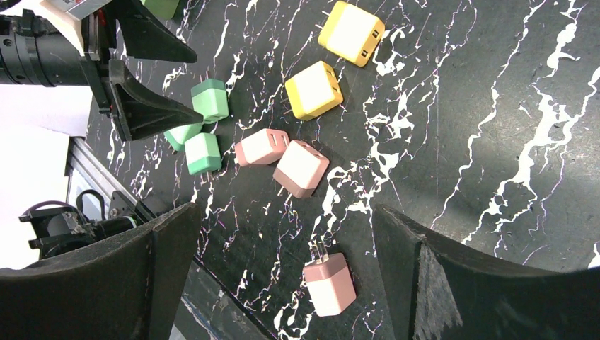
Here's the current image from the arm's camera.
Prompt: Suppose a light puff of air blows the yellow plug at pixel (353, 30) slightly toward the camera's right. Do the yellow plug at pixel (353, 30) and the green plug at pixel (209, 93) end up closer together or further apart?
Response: further apart

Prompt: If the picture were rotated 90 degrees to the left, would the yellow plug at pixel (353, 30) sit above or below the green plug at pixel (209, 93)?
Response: above

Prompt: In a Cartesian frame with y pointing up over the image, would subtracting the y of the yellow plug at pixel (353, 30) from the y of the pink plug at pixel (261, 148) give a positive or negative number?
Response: negative

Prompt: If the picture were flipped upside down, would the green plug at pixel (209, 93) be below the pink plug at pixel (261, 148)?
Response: yes

